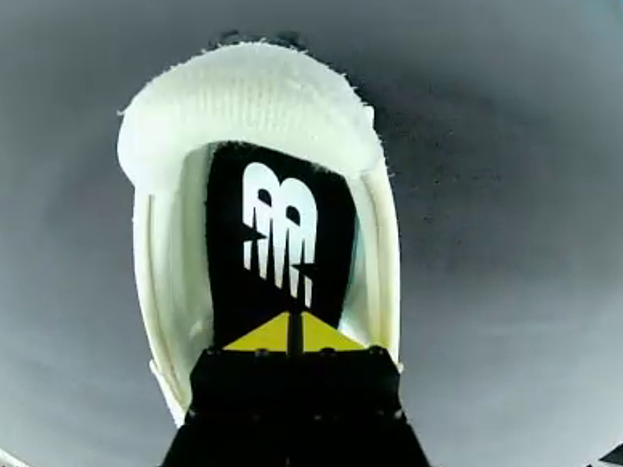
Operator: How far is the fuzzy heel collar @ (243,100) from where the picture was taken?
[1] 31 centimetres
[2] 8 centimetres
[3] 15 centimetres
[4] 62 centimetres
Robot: [2] 8 centimetres
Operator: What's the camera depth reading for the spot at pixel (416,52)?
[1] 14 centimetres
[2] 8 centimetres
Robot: [1] 14 centimetres
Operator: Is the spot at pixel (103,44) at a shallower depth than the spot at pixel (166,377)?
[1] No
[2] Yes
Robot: [1] No
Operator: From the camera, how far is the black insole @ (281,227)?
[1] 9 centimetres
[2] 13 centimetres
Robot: [2] 13 centimetres
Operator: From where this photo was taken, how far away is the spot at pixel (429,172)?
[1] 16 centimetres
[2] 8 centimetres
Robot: [1] 16 centimetres
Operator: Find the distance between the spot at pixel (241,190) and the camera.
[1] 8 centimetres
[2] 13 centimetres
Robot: [2] 13 centimetres
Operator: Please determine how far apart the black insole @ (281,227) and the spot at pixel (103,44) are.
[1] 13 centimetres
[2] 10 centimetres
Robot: [1] 13 centimetres
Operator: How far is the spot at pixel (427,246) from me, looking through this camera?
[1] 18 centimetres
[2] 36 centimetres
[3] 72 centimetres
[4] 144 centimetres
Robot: [1] 18 centimetres
